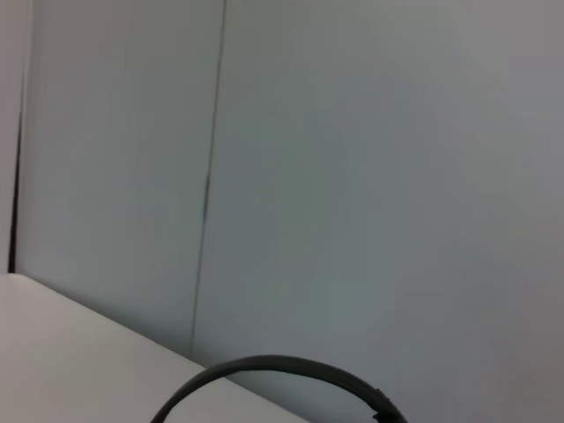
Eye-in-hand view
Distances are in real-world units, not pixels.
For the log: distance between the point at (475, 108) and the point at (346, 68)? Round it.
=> 12 cm
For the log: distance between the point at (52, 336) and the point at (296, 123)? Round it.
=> 36 cm
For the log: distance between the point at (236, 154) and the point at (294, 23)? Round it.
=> 14 cm
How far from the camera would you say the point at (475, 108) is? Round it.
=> 40 cm
